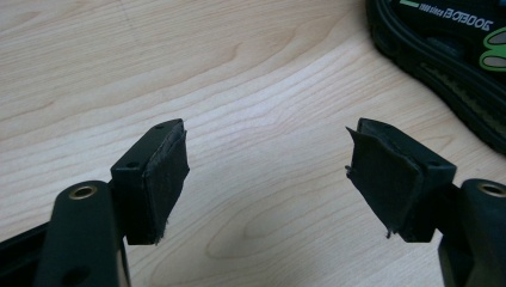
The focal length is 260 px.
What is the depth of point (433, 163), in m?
0.073
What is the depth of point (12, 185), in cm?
14.4
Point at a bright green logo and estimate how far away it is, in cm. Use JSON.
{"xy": [492, 59], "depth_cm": 15.6}
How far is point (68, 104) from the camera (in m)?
0.170
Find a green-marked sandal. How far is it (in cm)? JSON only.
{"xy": [439, 36], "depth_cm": 17.2}
